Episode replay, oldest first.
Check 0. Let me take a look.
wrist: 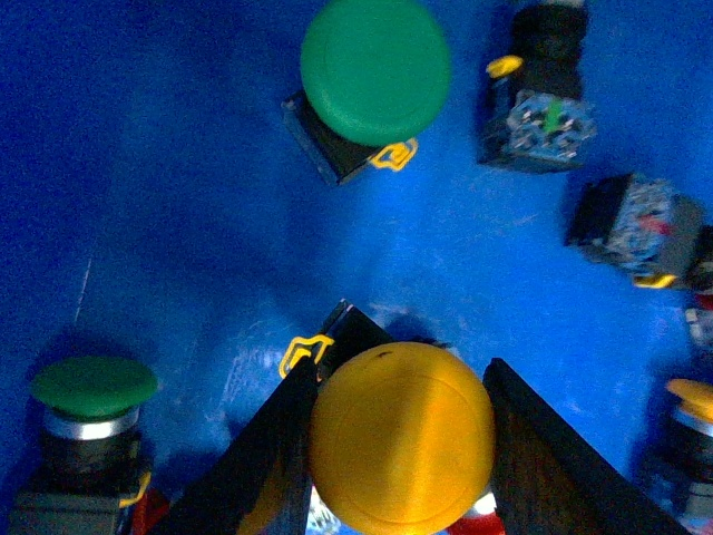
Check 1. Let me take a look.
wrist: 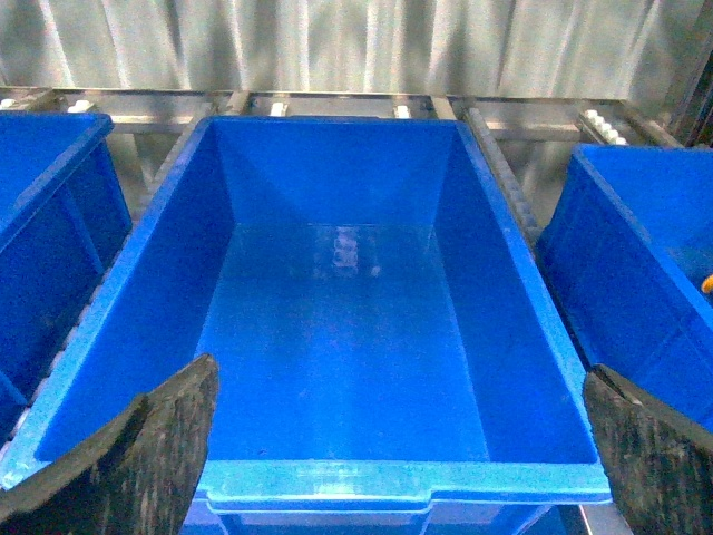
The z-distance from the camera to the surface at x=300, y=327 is 552 mm.
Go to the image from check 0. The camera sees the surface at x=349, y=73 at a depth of 113 mm.
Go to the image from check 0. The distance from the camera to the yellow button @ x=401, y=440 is 83 mm.
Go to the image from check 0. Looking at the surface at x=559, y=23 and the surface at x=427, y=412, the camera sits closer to the surface at x=427, y=412.
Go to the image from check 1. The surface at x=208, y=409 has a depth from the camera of 96 mm.
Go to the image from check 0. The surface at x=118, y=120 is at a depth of 164 mm.
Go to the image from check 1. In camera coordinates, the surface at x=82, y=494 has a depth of 61 mm.
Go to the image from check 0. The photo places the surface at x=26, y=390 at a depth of 145 mm.
